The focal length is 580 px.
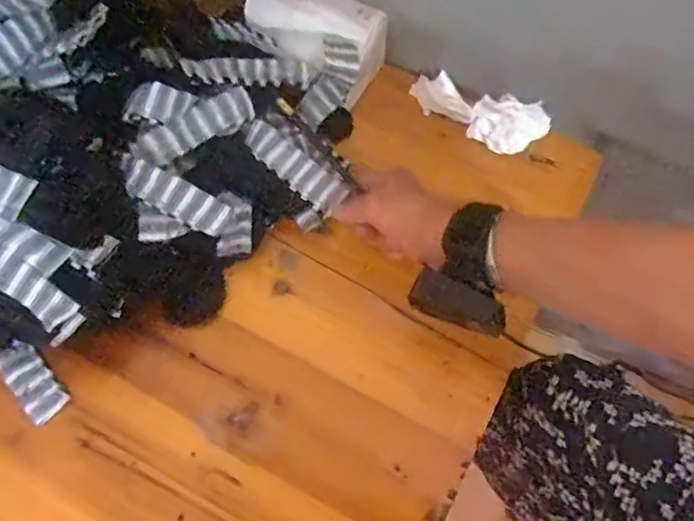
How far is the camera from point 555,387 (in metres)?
0.526

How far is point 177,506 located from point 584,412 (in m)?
0.349

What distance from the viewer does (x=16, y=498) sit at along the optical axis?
455 millimetres

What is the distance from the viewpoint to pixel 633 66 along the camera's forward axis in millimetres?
527

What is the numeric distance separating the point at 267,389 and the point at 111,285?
16.7 centimetres

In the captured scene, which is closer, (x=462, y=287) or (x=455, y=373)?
(x=462, y=287)

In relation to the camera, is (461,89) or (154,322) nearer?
(154,322)

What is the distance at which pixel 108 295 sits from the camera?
51.2 centimetres

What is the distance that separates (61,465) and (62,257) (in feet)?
0.559

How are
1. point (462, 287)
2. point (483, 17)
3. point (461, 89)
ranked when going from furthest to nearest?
point (461, 89)
point (483, 17)
point (462, 287)

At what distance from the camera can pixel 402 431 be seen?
48.6cm

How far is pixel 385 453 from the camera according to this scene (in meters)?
0.482

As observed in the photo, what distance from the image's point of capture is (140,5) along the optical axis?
0.558 meters

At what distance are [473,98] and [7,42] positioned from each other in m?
0.458

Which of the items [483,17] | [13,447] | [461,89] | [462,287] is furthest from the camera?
[461,89]

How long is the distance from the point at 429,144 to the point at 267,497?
1.281 ft

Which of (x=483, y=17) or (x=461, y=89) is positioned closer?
(x=483, y=17)

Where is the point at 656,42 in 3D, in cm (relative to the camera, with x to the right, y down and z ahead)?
(26.6, -18.7, 49.7)

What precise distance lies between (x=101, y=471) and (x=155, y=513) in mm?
57

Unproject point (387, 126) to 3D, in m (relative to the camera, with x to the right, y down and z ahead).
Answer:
(0.047, -0.155, 0.665)

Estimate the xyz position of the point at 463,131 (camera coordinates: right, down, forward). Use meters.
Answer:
(0.124, -0.137, 0.612)

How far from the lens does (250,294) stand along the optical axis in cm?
53.7

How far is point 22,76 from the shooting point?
0.499m
